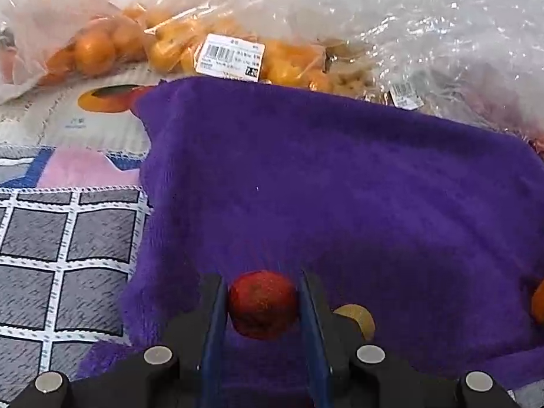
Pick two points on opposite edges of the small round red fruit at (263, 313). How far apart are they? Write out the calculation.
Real size ≈ 2.4 cm
Endpoints: (263, 270), (263, 340)
Apparent size = 340 − 270 = 70 px
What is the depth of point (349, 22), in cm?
29.7
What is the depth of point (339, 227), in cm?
21.5
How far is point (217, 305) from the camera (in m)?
0.100
